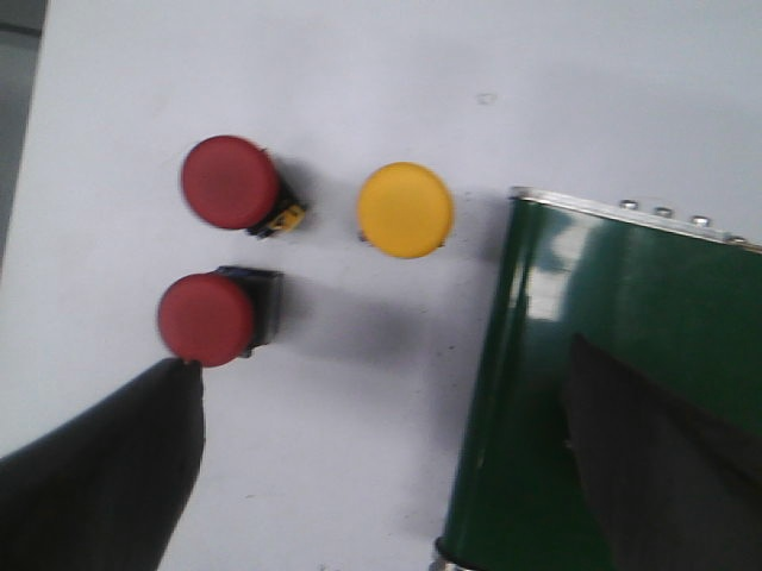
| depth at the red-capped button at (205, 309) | 23.3 cm |
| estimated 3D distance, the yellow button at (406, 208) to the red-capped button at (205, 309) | 8.9 cm |
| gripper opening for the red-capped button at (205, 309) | 3.8 cm |
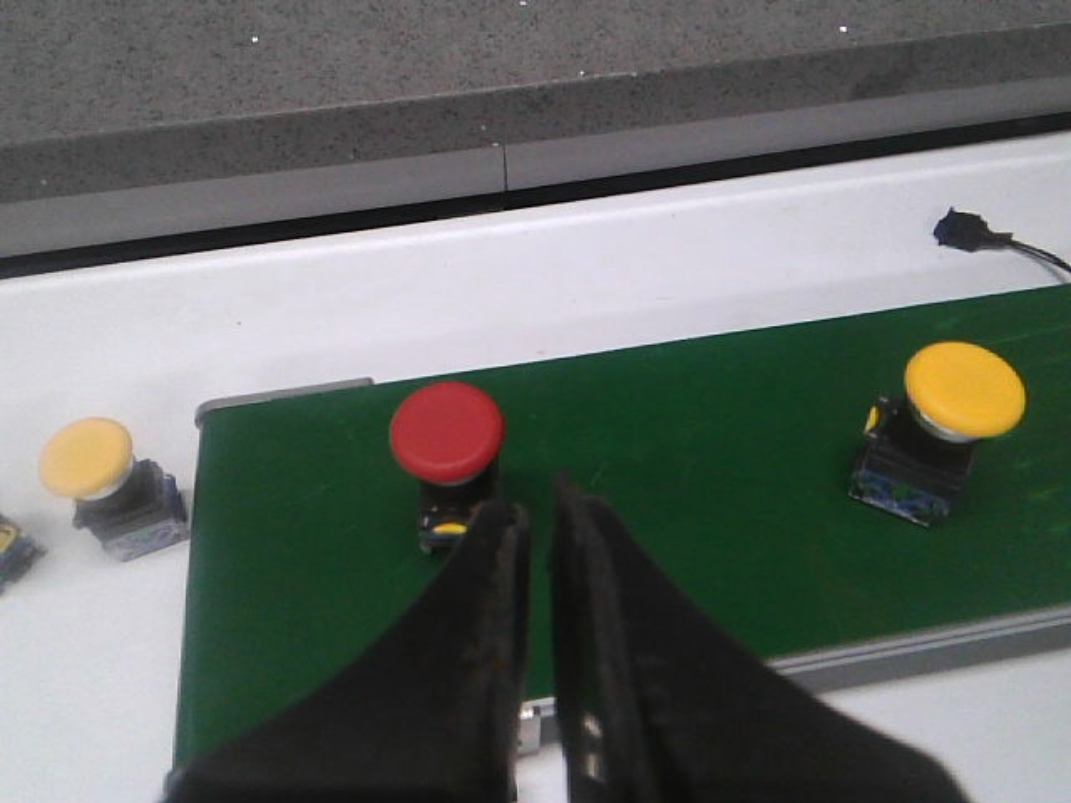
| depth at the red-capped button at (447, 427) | 28.7 cm |
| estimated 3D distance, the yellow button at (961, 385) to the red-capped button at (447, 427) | 18.2 cm |
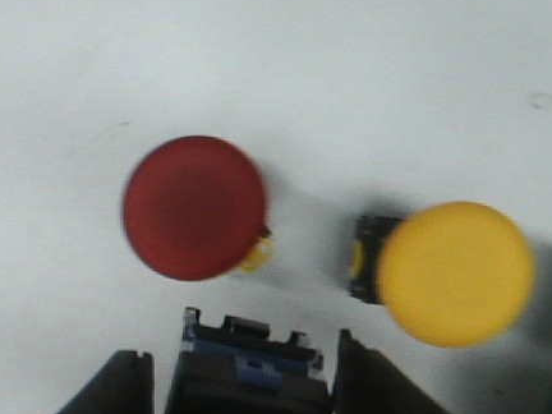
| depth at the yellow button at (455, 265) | 15.7 cm |
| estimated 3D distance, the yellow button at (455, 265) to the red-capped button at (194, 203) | 6.7 cm |
